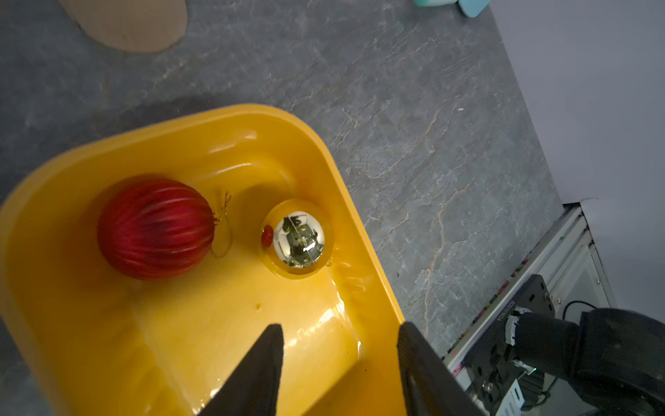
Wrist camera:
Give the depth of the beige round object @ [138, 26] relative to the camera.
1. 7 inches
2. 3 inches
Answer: 1. 7 inches
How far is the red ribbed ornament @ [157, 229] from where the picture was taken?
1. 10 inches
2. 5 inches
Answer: 2. 5 inches
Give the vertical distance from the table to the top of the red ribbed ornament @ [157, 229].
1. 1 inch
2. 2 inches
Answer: 2. 2 inches
